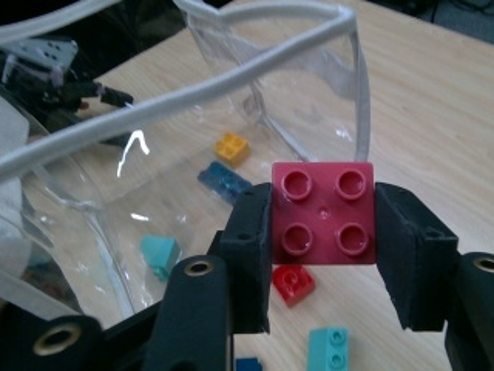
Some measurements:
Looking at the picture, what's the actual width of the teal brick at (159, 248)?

3.0 cm

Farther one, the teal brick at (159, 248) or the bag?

the bag

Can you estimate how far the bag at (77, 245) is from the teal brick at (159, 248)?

12.4 cm

